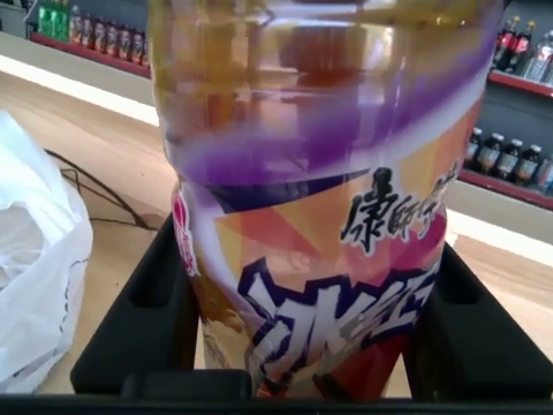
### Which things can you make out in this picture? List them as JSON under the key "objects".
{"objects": ["large bottle with a colourful label", "black gripper jaws", "white plastic bag", "dark cable", "light wooden surface", "shelves", "rows of bottled drinks"]}

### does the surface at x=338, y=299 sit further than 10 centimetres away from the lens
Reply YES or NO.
NO.

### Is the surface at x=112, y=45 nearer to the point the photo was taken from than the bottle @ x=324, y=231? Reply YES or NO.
NO.

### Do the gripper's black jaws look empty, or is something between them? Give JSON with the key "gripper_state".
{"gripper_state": "something between the jaws"}

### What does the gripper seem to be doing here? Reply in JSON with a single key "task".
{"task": "gripping or picking up a bottled drink"}

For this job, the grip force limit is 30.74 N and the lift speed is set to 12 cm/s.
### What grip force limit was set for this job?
30.74 N

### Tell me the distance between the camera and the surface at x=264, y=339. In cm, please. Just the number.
7.7

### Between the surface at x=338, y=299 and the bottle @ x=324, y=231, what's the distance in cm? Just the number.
1.5

